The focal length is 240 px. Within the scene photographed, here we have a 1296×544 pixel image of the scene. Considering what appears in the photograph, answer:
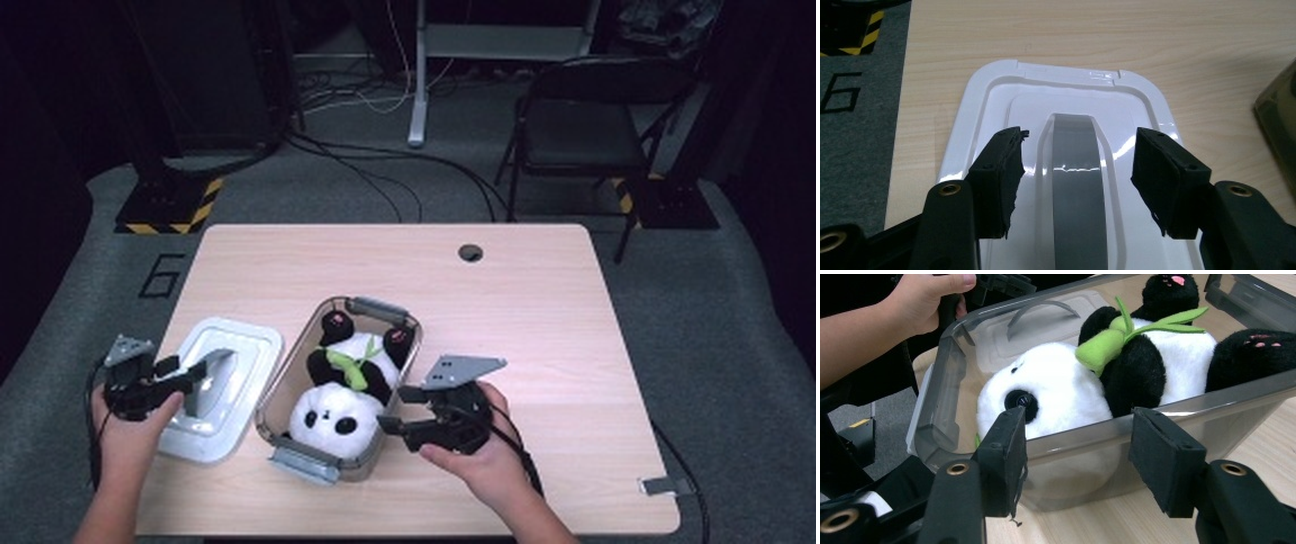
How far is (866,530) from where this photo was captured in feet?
0.17

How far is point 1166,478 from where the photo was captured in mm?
74

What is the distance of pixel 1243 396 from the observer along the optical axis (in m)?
0.13

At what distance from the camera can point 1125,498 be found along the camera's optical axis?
0.21 meters

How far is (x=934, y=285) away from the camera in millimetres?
291

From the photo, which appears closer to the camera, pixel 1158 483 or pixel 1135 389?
pixel 1158 483

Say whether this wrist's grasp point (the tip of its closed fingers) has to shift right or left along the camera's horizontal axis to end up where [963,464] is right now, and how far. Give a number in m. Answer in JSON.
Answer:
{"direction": "left", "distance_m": 0.035}

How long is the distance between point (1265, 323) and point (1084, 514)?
0.21m

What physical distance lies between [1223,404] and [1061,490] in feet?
0.40

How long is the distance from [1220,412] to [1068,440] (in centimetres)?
8.0

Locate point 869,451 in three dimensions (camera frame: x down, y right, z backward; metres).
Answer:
(0.197, -0.872, -1.124)

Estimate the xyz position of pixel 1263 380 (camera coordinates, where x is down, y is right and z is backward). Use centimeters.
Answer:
(-1.6, 11.8, -13.9)

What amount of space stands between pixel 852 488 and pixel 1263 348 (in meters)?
0.49

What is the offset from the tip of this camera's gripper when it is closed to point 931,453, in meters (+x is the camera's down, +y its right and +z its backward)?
(0.016, -0.072, -0.010)

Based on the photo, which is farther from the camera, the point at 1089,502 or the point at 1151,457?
the point at 1089,502

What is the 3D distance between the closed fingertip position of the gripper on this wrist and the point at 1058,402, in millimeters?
60

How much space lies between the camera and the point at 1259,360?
150 mm

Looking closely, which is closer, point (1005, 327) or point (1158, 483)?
point (1158, 483)

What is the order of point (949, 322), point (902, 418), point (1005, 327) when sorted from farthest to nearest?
point (902, 418) → point (949, 322) → point (1005, 327)

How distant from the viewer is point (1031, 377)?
180 mm

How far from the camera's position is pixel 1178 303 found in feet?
0.62

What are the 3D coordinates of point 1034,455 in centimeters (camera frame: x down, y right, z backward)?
(2.2, -1.1, -11.3)

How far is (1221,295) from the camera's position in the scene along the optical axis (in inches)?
8.53

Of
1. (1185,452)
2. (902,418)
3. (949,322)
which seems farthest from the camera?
(902,418)

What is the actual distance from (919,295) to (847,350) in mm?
118

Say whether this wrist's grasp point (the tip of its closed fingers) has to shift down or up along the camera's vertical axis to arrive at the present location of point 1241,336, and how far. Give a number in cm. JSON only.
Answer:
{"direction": "up", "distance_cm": 5.3}

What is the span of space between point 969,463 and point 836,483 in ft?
1.30
